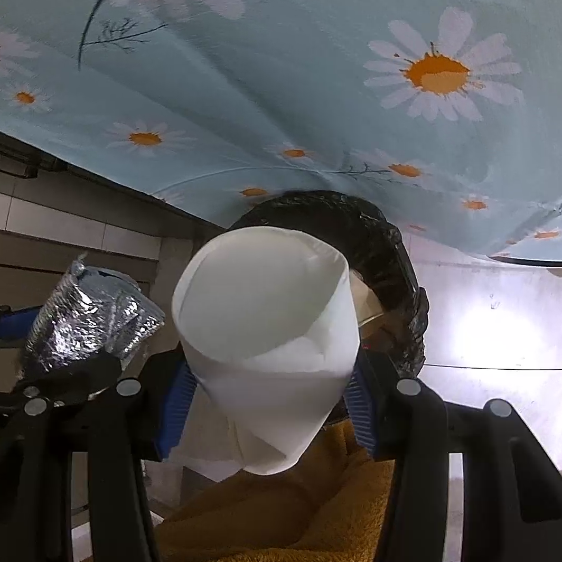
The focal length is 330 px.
* **the white paper cone at (x=264, y=319) span across (mm):** 51
* **distance from camera to the daisy-print cloth at (x=481, y=69) (mm):** 79
